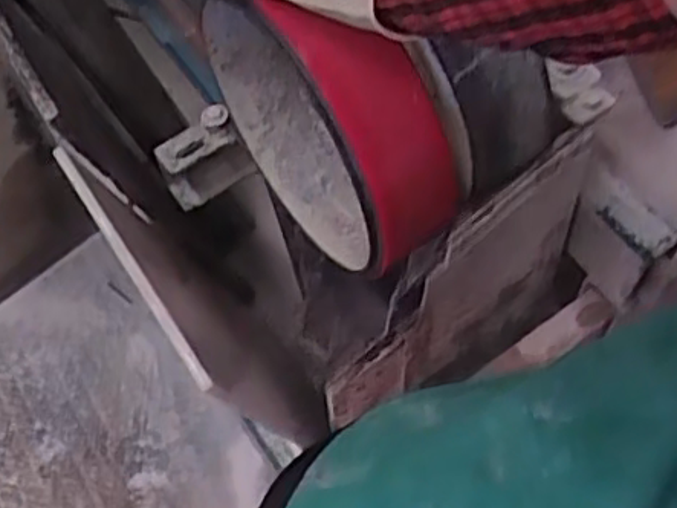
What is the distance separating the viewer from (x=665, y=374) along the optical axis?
48.8cm

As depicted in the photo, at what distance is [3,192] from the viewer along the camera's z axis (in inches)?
45.37

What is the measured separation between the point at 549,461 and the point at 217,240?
0.825m

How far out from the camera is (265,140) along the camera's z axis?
0.874 m

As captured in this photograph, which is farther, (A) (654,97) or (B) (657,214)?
(A) (654,97)

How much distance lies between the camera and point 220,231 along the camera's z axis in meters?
1.225

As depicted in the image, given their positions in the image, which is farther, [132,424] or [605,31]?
[132,424]

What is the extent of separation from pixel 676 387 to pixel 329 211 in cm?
43.7

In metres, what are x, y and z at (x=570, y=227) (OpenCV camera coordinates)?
(0.234, -0.027, 0.875)

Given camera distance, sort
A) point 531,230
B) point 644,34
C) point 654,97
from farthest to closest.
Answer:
point 654,97 > point 531,230 > point 644,34

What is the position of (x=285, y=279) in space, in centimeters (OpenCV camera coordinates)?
(-8.5, 4.0, 136.0)

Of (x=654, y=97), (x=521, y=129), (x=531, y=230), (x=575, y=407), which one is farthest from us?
(x=654, y=97)

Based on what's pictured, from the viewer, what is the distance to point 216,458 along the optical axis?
4.117 ft

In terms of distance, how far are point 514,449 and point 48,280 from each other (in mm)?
1053

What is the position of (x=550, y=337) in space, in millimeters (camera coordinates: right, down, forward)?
(225, 88, 922)

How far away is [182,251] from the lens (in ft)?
3.867

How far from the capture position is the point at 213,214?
1.186 meters

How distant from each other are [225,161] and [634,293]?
18.10 inches

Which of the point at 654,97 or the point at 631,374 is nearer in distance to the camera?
the point at 631,374

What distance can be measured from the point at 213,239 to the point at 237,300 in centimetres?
11.7

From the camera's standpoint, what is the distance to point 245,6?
0.647 m

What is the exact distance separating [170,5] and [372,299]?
42.0 cm

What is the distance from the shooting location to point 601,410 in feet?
1.587
